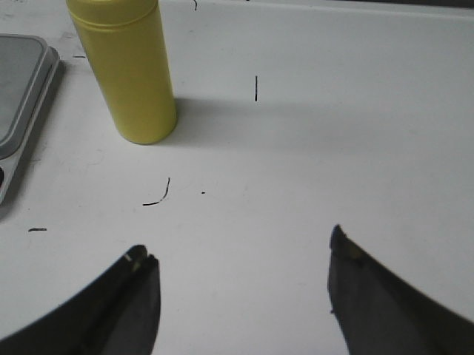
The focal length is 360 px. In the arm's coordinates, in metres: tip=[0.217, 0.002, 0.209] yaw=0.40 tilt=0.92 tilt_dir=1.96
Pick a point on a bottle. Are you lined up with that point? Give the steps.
Bottle: at (126, 66)
Going straight down, the gripper lands at: (240, 346)
Gap right in the image ≈ -0.084 m
Gap up in the image ≈ 0.178 m
Image right, in the arm's axes = (cos(yaw), sin(yaw)) = (cos(0.40), sin(0.40)) = (0.921, 0.389)
Image up, in the arm's axes = (-sin(yaw), cos(yaw)) = (-0.389, 0.921)
Move = gap right * image right + gap up * image up = -0.084 * (0.921, 0.389) + 0.178 * (-0.389, 0.921) = (-0.147, 0.131) m
Target = tip + move = (0.217, 0.002) + (-0.147, 0.131) = (0.070, 0.133) m
Length of the move = sqrt((-0.147)^2 + 0.131^2) = 0.197 m
Lined up (within 0.02 m)? 0.197 >= 0.02, so no
